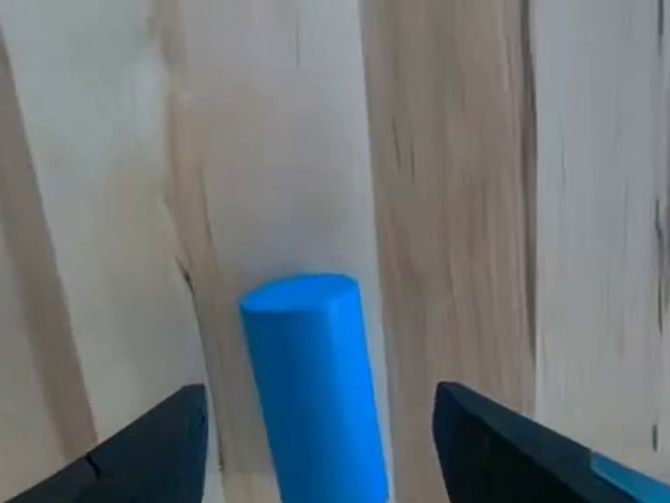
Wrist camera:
Report the horizontal and vertical correction that brings the gripper in line with the blue block at (303, 310).
0.4 centimetres to the left, then 1.0 centimetres up

i need the depth for the blue block at (303, 310)
Options: 13.2 centimetres | 23.9 centimetres | 43.3 centimetres | 78.5 centimetres
13.2 centimetres

